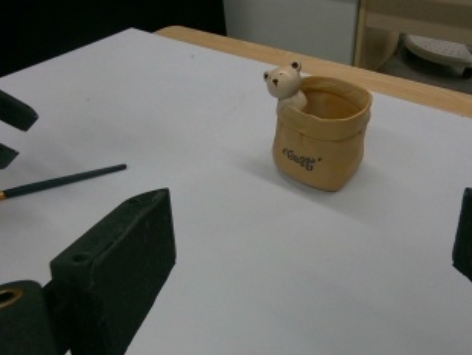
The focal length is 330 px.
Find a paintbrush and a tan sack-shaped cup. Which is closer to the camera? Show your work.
Paintbrush: at (60, 183), depth ≈ 31.7 cm
Tan sack-shaped cup: at (320, 145), depth ≈ 26.4 cm
Compare the depths: 26.4 < 31.7
Closer: tan sack-shaped cup
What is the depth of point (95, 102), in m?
0.433
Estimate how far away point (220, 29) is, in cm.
159.5
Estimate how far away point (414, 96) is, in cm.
45.4
